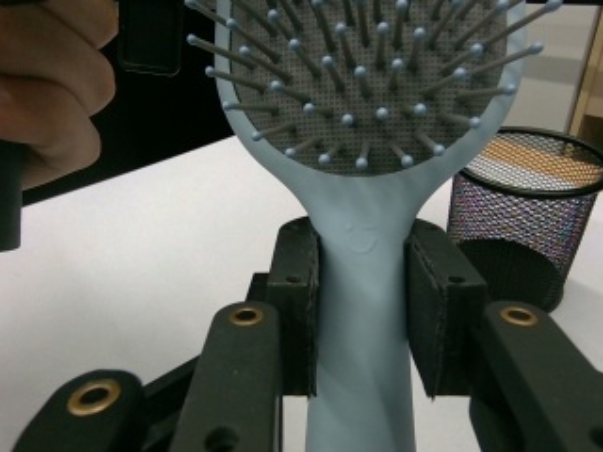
Prompt: How far is the bristles located at (366,85) from where the picture was taken?
1: 3.4 inches
2: 6.3 inches
Response: 1

Prompt: what depth is pixel (72,80) at
1: 1.6 inches
2: 10.0 inches
3: 3.0 inches
4: 5.5 inches
Response: 4

Prompt: Report the depth value at pixel (234,206).
1: 16.3 inches
2: 52.6 inches
3: 29.3 inches
4: 94.5 inches
Response: 1

